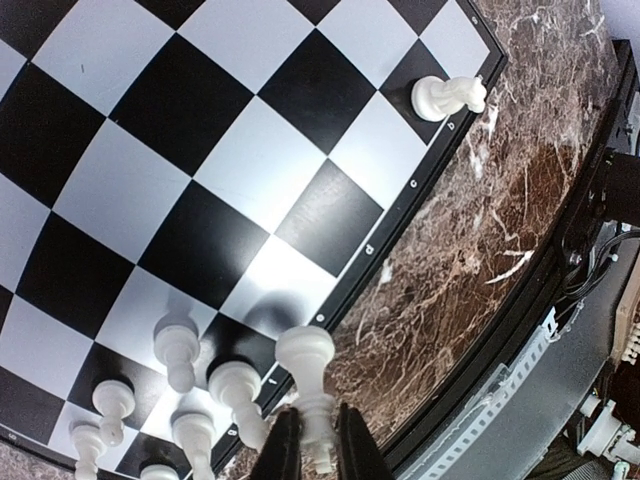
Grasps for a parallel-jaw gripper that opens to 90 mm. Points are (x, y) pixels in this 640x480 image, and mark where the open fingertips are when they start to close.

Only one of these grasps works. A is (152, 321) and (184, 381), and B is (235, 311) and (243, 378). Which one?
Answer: A

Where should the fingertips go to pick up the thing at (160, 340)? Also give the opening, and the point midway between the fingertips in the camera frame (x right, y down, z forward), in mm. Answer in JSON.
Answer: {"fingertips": [[118, 377], [237, 319]], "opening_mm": 46, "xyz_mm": [-44, 35, 102]}

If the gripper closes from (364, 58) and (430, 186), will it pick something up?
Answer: No

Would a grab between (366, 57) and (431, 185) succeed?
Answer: No

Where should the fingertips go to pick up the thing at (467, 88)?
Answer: [[402, 33], [461, 155]]

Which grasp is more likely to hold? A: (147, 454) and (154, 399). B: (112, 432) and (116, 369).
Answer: B

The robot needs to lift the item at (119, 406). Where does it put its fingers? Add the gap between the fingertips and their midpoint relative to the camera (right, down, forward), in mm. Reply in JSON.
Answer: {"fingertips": [[87, 368], [144, 434]], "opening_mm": 37, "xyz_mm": [-68, 57, 98]}

